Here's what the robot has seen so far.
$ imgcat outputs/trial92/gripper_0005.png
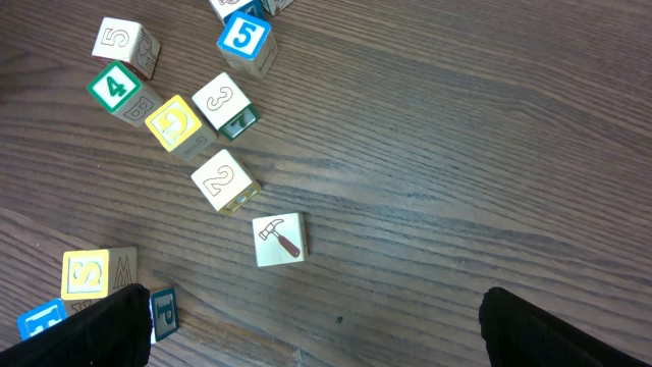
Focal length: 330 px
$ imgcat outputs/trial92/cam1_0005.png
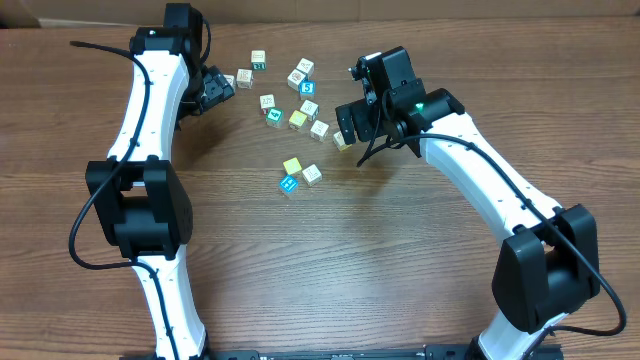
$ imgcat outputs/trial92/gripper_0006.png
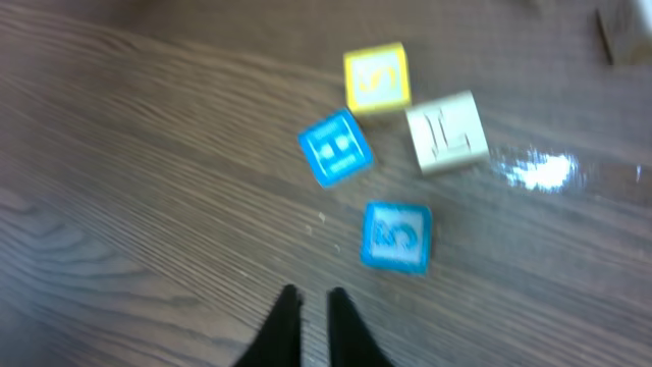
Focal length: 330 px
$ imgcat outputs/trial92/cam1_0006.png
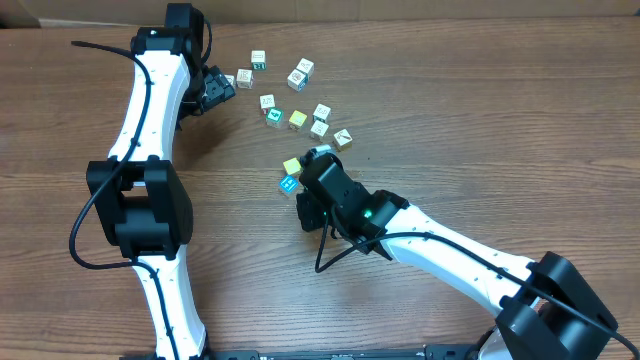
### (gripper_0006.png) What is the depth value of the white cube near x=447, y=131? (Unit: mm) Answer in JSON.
{"estimate_mm": 151}

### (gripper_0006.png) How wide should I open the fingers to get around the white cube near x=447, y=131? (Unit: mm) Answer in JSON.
{"estimate_mm": 31}

